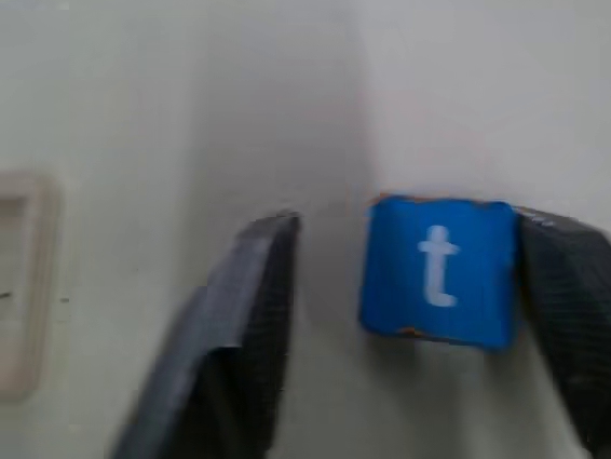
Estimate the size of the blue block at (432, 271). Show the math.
True size ≈ 3.1 cm
Opposite edges: (366, 267), (514, 276)
Apparent size = √((514 − 366)² + (276 − 267)²) = 148 px
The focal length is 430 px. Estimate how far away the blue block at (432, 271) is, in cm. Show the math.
Depth = focal length × true size / apparent size = 430 × 3.1 / 148 = 9.0 cm
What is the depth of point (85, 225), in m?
0.112
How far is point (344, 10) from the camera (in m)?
0.131
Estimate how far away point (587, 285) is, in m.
0.069
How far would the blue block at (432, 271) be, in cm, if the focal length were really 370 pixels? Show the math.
Depth = focal length × true size / apparent size = 370 × 3.1 / 148 = 7.8 cm
